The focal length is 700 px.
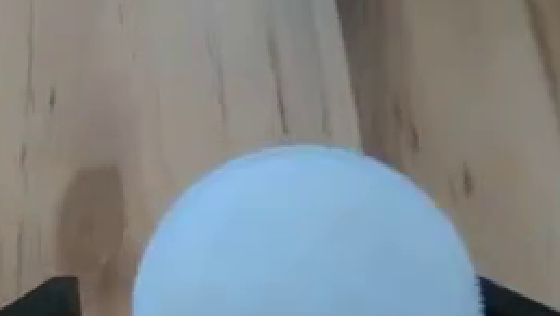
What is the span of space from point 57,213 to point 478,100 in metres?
0.102

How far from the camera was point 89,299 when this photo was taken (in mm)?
155

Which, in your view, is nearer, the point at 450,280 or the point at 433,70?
the point at 450,280

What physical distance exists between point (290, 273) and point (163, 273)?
1.7 centimetres

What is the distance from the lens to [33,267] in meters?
0.158

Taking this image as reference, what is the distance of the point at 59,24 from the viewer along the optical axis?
176mm

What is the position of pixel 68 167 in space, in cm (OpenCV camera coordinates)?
(-5.1, 0.2, 16.5)

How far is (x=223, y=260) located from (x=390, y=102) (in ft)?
0.292

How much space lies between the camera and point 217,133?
0.167 meters

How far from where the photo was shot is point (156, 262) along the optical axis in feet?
0.297

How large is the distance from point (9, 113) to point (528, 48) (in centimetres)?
12.6

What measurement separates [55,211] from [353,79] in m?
0.077

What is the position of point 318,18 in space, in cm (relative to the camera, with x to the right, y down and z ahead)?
(0.9, -3.4, 17.5)

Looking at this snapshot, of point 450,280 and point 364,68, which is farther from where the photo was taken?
point 364,68

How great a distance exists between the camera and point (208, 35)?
17.5 cm

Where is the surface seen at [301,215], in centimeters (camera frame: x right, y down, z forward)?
(0.3, 0.7, 9.1)

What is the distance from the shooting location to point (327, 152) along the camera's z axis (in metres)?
0.094

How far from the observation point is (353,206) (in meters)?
0.091

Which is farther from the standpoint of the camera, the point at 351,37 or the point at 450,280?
the point at 351,37

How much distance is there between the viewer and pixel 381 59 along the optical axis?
17.2 cm
